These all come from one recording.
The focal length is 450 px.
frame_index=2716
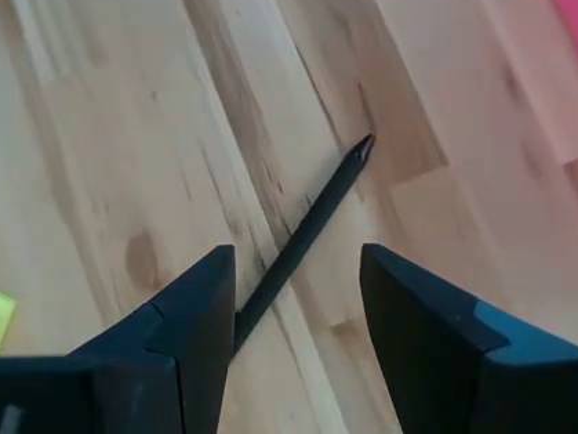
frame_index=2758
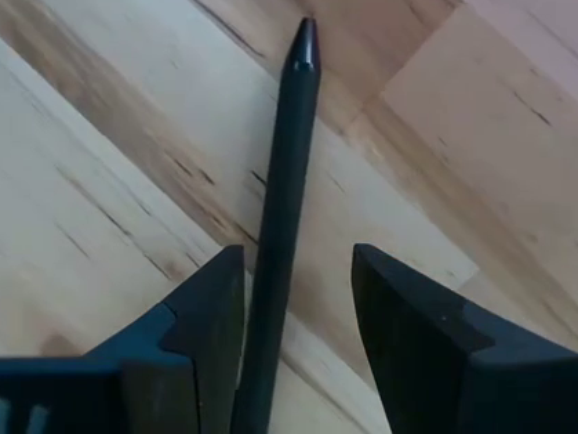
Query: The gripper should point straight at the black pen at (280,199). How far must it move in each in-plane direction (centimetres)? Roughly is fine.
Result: left by 1, up by 1
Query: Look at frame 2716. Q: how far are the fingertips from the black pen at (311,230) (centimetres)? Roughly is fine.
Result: 10
